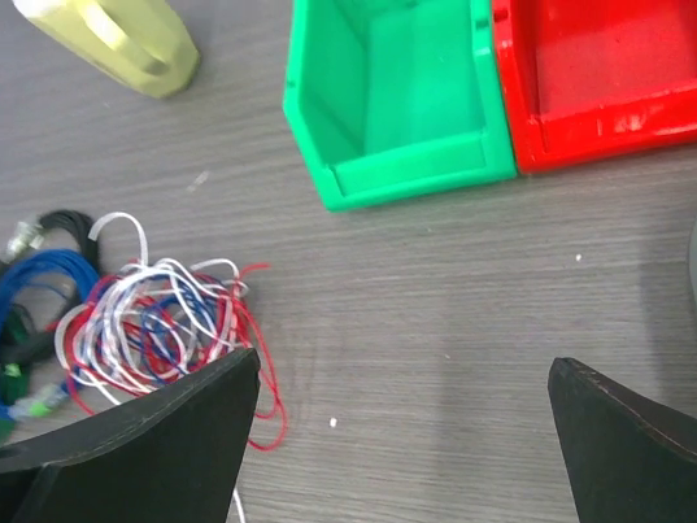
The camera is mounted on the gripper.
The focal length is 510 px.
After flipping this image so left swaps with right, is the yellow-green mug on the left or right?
Right
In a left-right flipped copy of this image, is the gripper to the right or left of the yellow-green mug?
Left
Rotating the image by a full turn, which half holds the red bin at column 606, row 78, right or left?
Right
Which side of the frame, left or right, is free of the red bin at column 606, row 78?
Left
